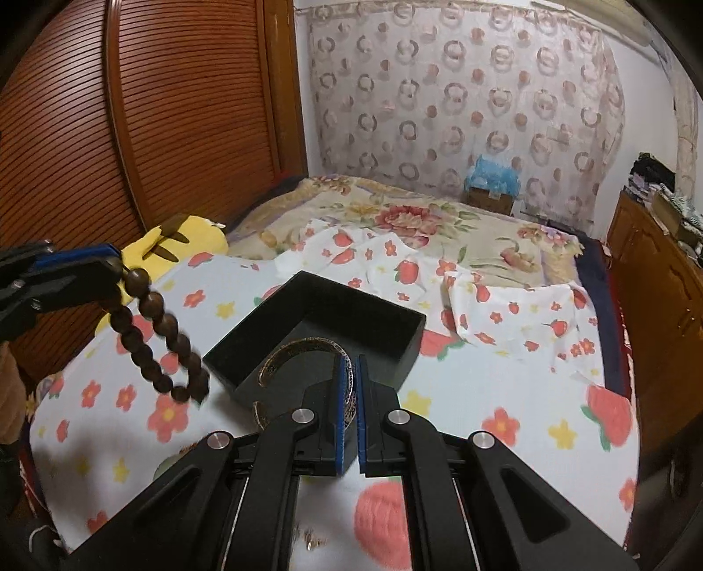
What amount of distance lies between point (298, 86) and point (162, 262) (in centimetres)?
192.8

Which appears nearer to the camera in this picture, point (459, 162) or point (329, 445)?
point (329, 445)

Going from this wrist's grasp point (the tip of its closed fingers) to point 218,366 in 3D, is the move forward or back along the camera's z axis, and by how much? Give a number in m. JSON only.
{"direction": "forward", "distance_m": 0.069}

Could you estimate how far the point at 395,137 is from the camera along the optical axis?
1728 mm

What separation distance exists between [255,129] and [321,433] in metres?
1.277

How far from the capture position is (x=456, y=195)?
1800 millimetres

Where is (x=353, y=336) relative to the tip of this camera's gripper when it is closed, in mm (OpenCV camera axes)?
(2, 1, 126)

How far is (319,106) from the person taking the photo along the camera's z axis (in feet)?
5.884

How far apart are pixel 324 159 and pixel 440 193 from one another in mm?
1025

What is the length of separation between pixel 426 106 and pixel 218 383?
1976 millimetres

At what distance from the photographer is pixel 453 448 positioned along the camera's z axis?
70 millimetres

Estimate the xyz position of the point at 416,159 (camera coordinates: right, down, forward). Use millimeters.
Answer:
(487, -1006, 1771)

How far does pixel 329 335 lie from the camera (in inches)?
10.58

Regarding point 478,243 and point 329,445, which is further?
point 478,243

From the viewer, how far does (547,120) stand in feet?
3.638

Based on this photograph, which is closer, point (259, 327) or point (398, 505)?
point (398, 505)

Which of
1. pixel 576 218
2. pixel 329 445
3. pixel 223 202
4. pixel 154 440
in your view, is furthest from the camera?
pixel 576 218

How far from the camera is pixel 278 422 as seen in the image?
7.4 centimetres

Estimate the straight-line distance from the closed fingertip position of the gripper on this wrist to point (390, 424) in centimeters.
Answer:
5.5

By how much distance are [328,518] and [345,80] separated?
2.275 m

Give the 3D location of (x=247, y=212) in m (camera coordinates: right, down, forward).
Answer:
(-0.435, -0.353, 1.050)

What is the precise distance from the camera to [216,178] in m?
0.915

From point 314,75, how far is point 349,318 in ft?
7.403

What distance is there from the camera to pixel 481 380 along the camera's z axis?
0.709ft

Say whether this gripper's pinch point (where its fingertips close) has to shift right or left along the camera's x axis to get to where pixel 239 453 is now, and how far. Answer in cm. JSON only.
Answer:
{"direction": "left", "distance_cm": 3.5}

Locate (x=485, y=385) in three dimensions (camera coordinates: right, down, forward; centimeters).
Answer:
(12.0, 8.0, 21.2)

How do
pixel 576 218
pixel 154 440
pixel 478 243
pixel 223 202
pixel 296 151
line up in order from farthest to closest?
pixel 296 151, pixel 576 218, pixel 223 202, pixel 478 243, pixel 154 440
